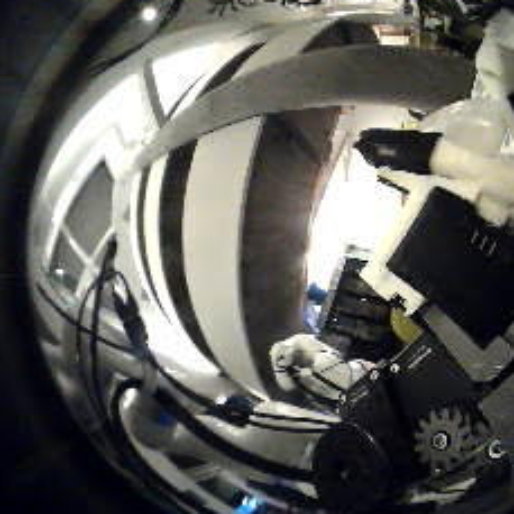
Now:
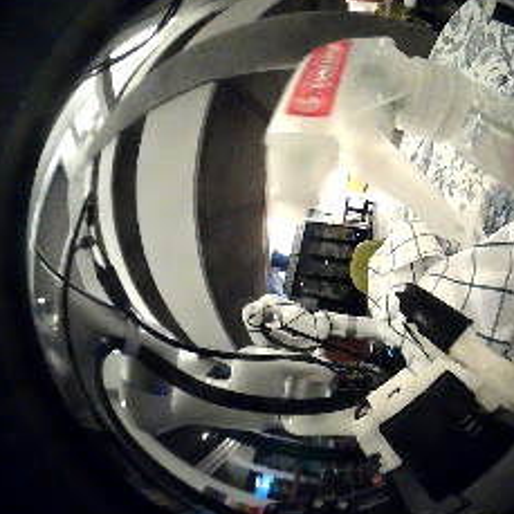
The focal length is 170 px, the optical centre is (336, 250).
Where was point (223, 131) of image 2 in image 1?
[268, 166]
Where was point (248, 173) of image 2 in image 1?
[291, 209]
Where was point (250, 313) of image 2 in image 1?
[279, 354]
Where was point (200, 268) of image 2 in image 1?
[236, 295]
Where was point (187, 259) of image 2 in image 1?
[224, 284]
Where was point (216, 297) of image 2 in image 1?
[248, 325]
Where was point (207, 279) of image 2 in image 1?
[242, 307]
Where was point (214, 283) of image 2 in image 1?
[248, 312]
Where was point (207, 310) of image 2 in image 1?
[237, 337]
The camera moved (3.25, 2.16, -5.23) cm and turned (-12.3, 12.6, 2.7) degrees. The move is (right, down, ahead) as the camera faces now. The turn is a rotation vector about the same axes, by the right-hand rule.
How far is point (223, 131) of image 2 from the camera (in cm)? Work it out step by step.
Match in image 1: (268, 166)
Lens distortion: too large to triangulate
Depth ≈ 136.6 cm
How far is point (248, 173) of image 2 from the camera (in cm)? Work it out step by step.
Match in image 1: (291, 209)
Lens distortion: too large to triangulate
Depth ≈ 206.4 cm
